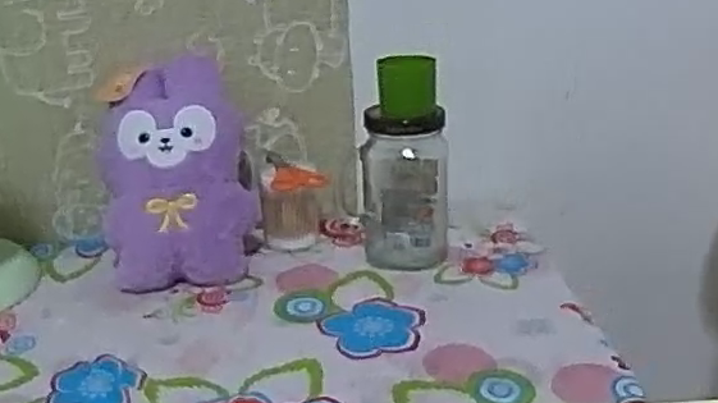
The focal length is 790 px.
(1) Would the purple plush be on the right or left hand side of a person facing the camera head-on?
Solution: right
(2) To centre the purple plush by extending the frame, which side should I extend, right or left?
Solution: left
